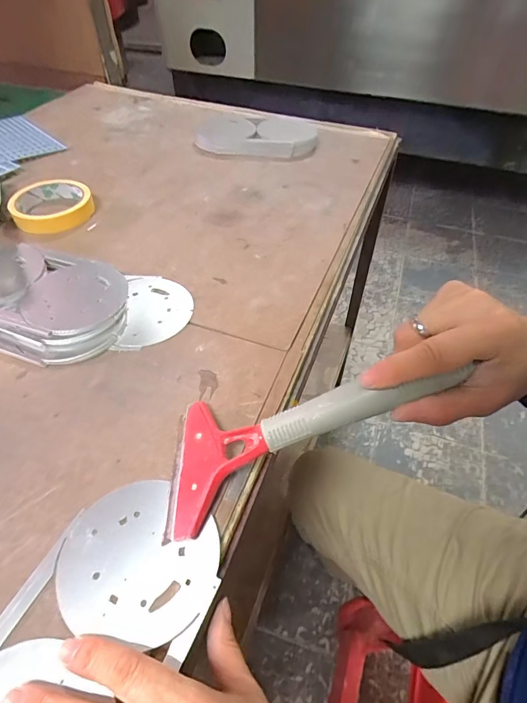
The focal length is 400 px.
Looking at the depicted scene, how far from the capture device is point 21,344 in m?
0.35

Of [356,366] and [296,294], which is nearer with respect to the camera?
[296,294]

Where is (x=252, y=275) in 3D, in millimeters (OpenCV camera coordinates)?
(-12, -83, 435)

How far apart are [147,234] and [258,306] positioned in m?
0.18

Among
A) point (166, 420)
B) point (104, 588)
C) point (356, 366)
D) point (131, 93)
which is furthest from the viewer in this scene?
point (356, 366)

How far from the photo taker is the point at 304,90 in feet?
4.68

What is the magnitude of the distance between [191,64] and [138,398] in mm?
1789

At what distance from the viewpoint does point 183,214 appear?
0.52 metres

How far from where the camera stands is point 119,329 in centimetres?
37.0

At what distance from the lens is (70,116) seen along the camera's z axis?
70.0 cm

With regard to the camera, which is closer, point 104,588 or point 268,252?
point 104,588

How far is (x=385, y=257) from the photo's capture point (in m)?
1.65

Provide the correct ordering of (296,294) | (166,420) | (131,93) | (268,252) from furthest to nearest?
1. (131,93)
2. (268,252)
3. (296,294)
4. (166,420)

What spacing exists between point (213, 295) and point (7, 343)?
0.19m

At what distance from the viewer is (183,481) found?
27.4 cm

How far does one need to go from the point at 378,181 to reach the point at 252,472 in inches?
18.98

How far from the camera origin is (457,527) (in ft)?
1.48

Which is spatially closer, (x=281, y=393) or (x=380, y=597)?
(x=281, y=393)

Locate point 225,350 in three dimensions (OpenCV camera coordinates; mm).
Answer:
(-35, -1, 361)

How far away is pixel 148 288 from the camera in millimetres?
418

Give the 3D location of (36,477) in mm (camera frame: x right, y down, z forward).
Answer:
(-158, 88, 278)

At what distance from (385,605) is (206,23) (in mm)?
1973

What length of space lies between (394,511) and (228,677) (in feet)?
1.05
